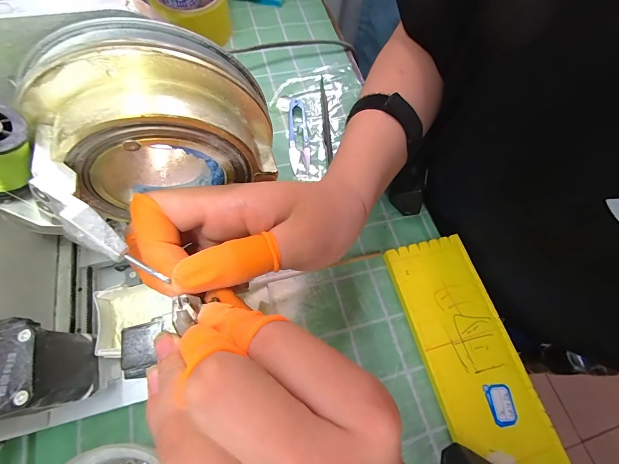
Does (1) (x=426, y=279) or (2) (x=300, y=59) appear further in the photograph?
(2) (x=300, y=59)

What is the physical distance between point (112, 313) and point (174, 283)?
0.145m

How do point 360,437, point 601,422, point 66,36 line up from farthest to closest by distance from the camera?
point 601,422 → point 66,36 → point 360,437

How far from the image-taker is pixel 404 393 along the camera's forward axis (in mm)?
262

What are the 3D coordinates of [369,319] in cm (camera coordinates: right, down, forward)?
(5.7, 8.2, 28.4)

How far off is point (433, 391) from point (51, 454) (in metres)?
0.311

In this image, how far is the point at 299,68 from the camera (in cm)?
41.3

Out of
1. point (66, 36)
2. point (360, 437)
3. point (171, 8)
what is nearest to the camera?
point (360, 437)

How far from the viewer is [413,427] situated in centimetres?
25.2

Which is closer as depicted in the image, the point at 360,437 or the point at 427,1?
the point at 360,437

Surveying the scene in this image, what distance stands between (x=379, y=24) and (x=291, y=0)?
23.0 centimetres

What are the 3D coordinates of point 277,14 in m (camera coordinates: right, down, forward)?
(-0.047, -0.326, 0.456)

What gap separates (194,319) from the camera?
140 millimetres

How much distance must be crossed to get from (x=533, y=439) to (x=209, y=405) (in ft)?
0.944

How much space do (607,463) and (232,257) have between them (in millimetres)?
1562

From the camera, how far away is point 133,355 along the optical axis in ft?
0.491

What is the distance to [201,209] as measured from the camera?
0.152m

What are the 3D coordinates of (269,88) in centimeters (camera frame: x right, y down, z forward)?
(-5.2, -18.9, 39.9)

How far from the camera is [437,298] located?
0.286m

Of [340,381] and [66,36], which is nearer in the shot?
[340,381]

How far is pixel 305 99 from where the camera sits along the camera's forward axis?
387 millimetres

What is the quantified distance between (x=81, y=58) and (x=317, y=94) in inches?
12.36

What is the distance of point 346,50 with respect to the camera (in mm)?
433
